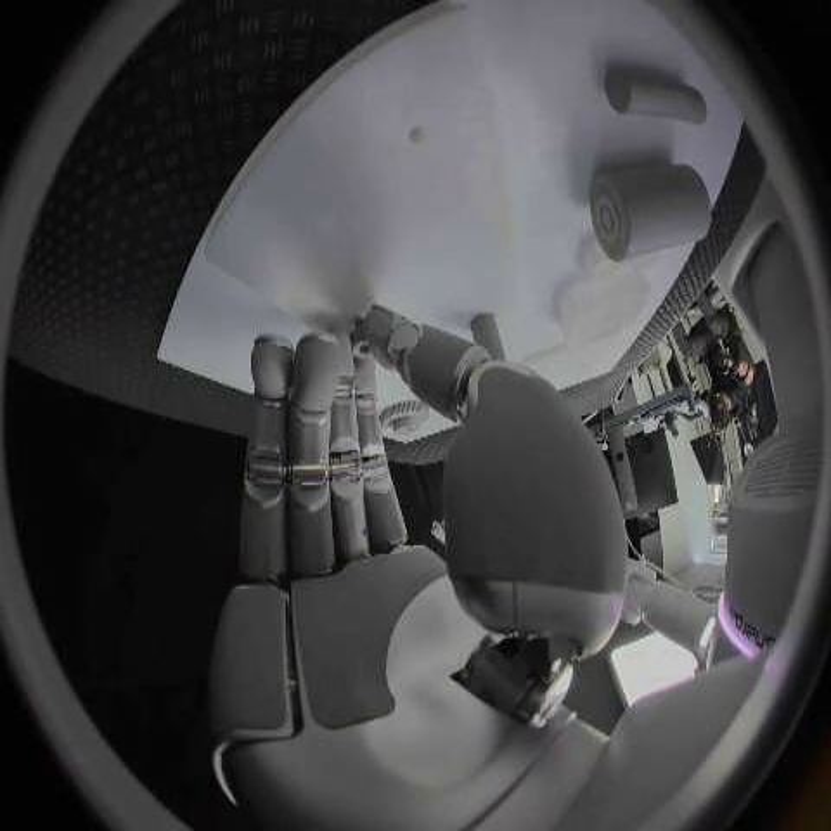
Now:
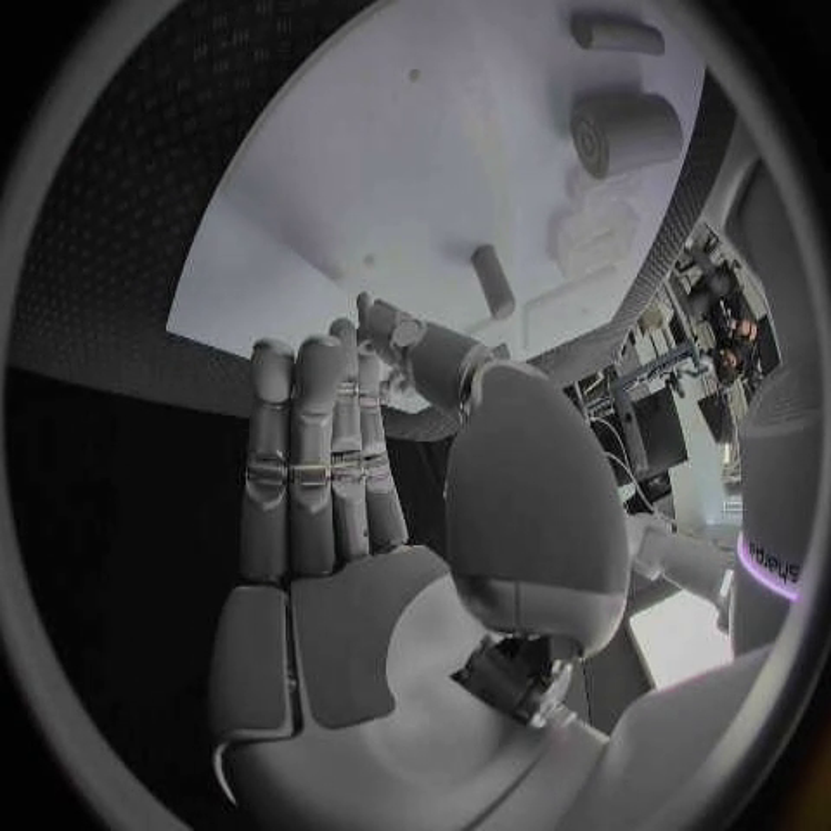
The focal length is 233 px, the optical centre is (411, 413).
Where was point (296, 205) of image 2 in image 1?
[287, 265]
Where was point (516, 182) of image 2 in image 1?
[525, 250]
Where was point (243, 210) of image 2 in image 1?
[232, 264]
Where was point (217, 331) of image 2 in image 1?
[210, 364]
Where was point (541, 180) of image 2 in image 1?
[551, 249]
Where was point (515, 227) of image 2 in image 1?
[519, 293]
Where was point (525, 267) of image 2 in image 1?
[526, 328]
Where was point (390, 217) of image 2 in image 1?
[386, 282]
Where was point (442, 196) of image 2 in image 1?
[443, 263]
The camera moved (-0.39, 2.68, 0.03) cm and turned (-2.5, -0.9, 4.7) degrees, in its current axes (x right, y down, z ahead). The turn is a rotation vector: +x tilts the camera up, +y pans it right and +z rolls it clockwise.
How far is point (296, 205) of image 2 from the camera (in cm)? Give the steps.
Same point in image 1: (287, 265)
Lens distortion: too large to triangulate
Depth ≈ 8.5 cm
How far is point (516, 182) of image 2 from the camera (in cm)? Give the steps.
Same point in image 1: (525, 250)
Lens distortion: too large to triangulate
Depth ≈ 10.0 cm
